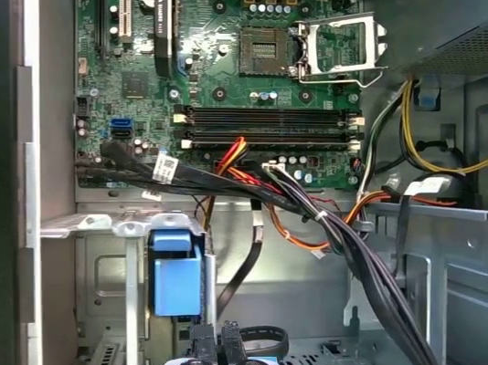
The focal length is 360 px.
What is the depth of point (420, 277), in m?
0.26
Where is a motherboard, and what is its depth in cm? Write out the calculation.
Location: (190, 53)
Edges: (77, 79), (336, 79)
Apparent span = 336 - 77 = 259 px
Physical span: about 22.1 cm
Distance from the camera = focal length * physical span / apparent span = 360 * 22.1 / 259 = 30.7 cm
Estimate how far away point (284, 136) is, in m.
0.30
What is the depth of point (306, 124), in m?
0.31
